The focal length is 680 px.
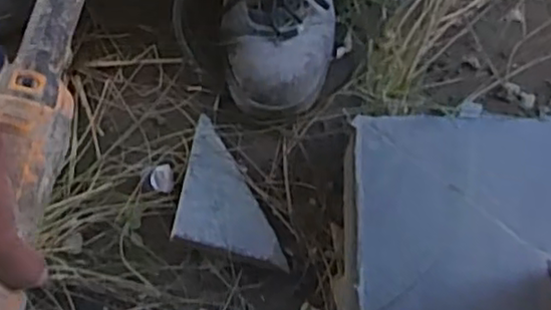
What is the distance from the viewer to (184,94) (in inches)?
27.08

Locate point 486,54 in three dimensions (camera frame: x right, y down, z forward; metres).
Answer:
(0.211, -0.102, 0.717)

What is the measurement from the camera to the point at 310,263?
642 mm

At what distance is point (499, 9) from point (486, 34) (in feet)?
0.136

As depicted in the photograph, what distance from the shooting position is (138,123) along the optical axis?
679 mm

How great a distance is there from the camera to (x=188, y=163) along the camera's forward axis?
0.659 meters

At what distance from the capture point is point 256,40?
66.3 centimetres

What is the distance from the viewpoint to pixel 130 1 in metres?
0.732

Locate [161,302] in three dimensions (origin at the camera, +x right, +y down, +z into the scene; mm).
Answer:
(-107, 136, 622)

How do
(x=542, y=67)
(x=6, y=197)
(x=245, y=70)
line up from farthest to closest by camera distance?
(x=542, y=67) > (x=245, y=70) > (x=6, y=197)

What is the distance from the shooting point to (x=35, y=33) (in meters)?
0.474

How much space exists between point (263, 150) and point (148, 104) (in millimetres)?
127

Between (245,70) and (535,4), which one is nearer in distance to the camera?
(245,70)

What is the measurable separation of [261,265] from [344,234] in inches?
3.30

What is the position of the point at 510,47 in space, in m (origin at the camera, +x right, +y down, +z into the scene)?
(0.240, -0.111, 0.735)

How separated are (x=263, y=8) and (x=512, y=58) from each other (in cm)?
26.5

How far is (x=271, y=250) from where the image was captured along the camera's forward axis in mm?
631

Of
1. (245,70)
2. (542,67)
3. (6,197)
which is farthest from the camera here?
(542,67)

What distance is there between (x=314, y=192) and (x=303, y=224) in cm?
3.3

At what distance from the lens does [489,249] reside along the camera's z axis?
1.782 feet

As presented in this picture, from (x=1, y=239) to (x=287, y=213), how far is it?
0.993ft

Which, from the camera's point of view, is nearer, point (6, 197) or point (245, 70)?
point (6, 197)
